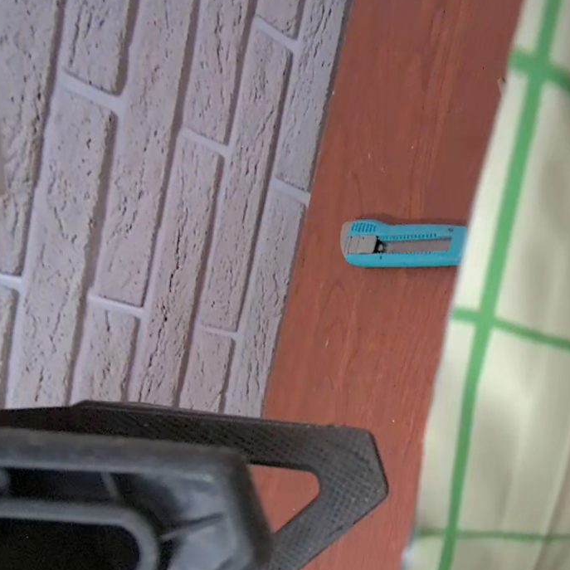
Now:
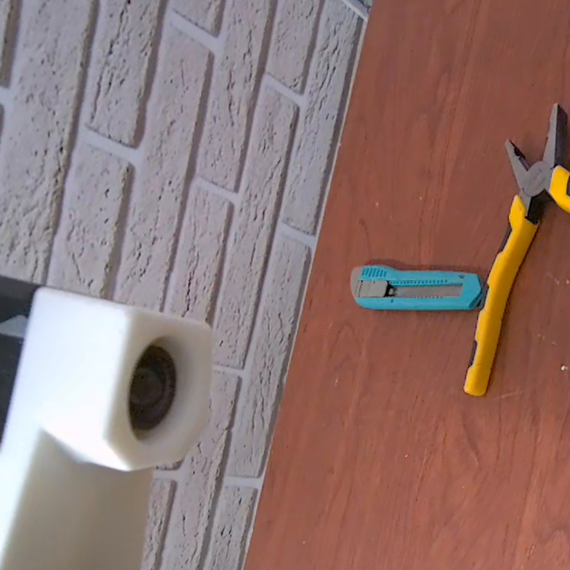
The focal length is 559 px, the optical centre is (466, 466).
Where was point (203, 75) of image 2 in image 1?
[189, 16]
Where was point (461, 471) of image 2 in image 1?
hidden
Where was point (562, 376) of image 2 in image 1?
hidden
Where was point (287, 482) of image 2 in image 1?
hidden
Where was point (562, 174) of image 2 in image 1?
hidden
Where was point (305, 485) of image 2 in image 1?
hidden
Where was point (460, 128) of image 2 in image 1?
[454, 68]
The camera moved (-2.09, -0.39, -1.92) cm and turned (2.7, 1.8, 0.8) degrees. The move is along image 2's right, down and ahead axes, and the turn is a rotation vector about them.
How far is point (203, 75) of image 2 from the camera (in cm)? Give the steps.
Same point in image 1: (189, 16)
Lens distortion: small, but non-square pixels can throw off triangulation
Depth by eye ≈ 53.6 cm
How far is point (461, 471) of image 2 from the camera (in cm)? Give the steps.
Same point in image 1: hidden, so can't triangulate
Depth by eye ≈ 39.6 cm
